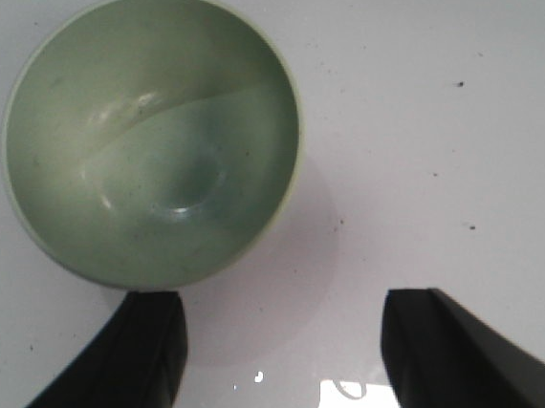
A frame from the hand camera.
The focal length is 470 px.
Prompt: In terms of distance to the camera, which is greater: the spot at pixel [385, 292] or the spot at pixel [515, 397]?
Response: The spot at pixel [385, 292].

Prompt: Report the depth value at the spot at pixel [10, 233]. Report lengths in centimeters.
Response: 26.3 centimetres.

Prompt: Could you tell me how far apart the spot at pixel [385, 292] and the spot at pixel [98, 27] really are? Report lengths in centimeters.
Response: 20.1 centimetres.

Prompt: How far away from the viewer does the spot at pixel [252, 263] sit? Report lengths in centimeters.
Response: 25.8 centimetres.

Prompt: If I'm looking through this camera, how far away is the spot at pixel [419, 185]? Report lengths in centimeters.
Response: 26.3 centimetres.

